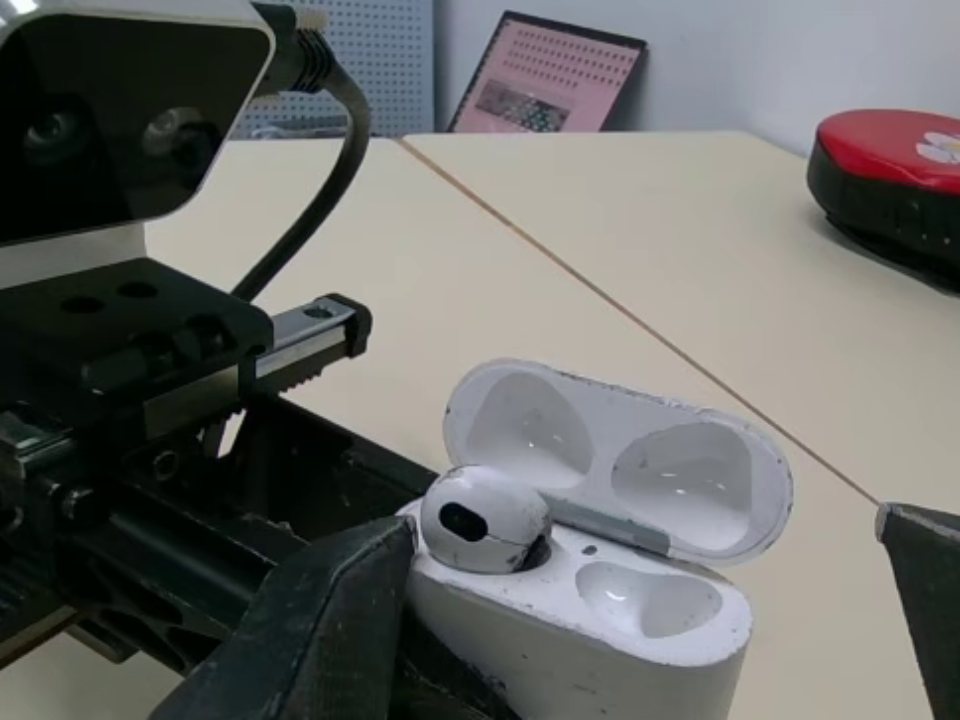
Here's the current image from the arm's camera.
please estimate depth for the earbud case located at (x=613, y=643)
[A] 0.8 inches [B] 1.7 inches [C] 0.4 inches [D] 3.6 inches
[D] 3.6 inches
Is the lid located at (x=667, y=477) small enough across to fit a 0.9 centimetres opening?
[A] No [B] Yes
[A] No
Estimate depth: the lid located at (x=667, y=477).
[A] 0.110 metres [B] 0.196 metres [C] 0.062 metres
[A] 0.110 metres
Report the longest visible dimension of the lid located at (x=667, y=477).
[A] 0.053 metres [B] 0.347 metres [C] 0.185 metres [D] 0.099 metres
[A] 0.053 metres
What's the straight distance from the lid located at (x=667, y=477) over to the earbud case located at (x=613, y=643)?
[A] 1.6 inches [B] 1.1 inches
[B] 1.1 inches
